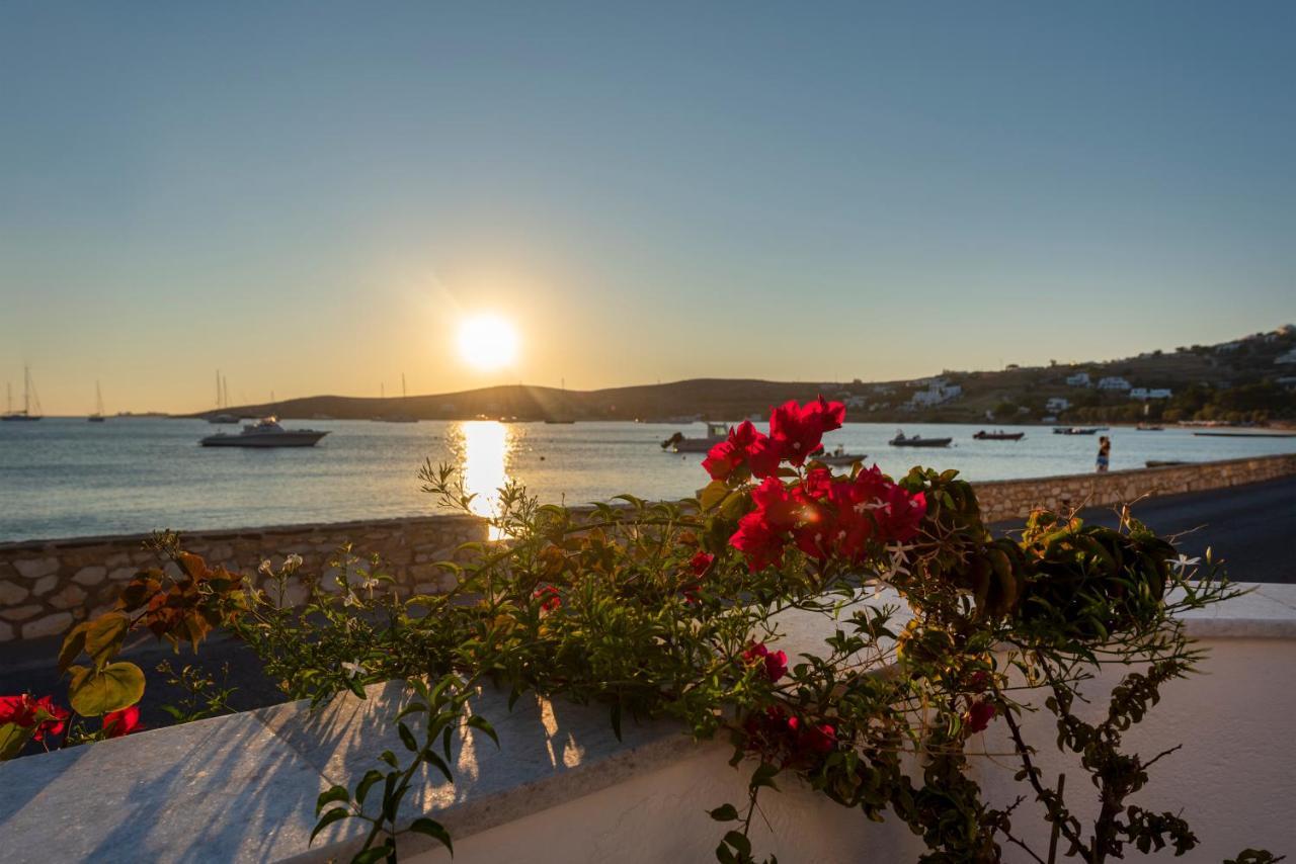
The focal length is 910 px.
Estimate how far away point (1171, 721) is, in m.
1.172
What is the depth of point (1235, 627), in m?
1.196
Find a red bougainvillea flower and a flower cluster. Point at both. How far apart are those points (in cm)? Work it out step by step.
Red bougainvillea flower: at (804, 426), depth ≈ 94.0 cm
Flower cluster: at (811, 495), depth ≈ 87.8 cm
Offset in the image plane ≈ 6.7 cm
Depth offset = 94.0 - 87.8 = 6.2 cm
Distance = √(offset in the image plane² + depth offset²) = √(6.7² + 6.2²) = 9.1 cm
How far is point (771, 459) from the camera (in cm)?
92.1
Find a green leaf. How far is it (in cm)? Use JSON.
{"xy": [105, 688], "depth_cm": 89.4}
